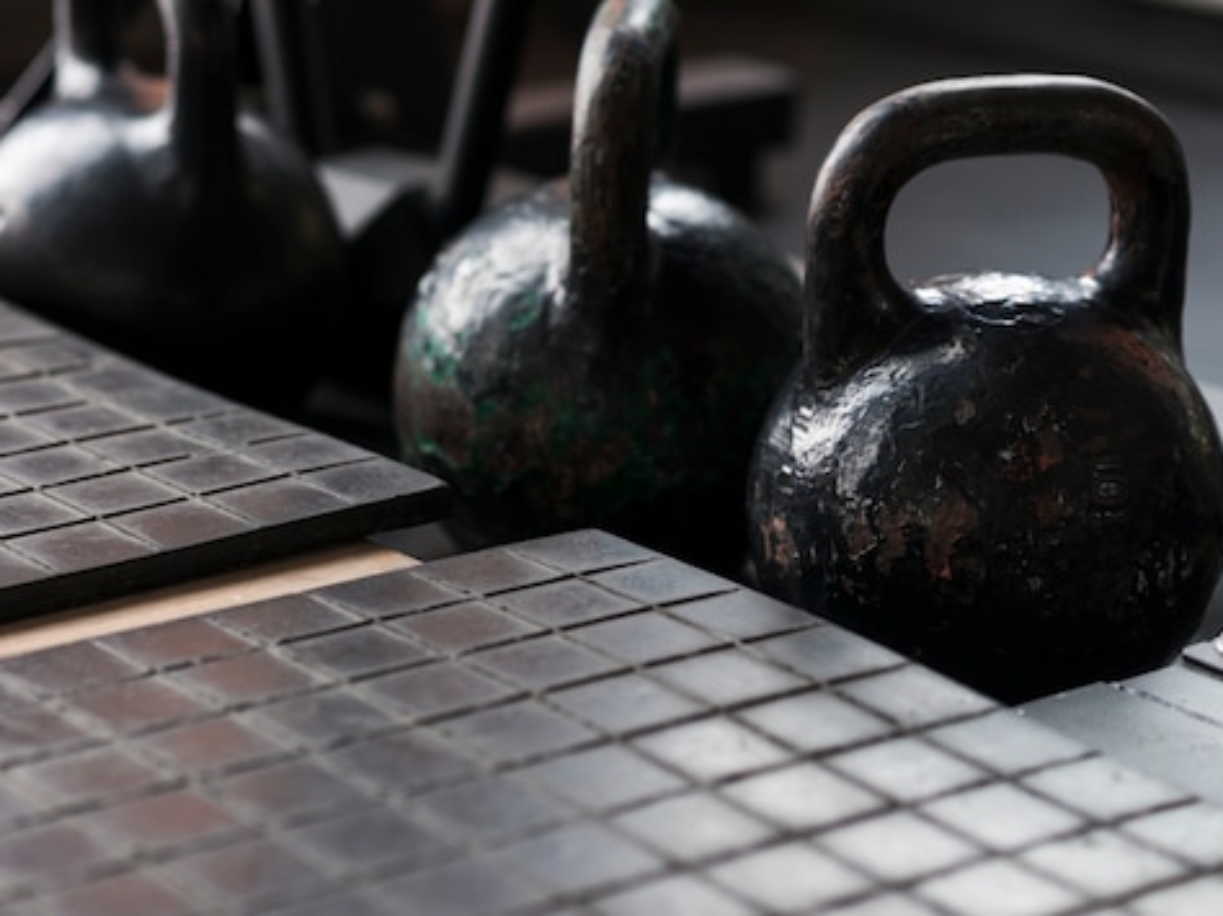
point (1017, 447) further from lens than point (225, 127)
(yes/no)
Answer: no
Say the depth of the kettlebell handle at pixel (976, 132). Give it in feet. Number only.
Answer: 6.1
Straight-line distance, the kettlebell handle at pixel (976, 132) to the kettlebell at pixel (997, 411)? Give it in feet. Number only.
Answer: 0.4
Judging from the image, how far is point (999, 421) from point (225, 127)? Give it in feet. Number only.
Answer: 2.0
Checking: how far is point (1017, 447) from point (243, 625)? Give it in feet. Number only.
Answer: 1.1
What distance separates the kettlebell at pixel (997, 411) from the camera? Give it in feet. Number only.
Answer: 6.0
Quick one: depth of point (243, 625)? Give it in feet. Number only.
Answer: 5.8
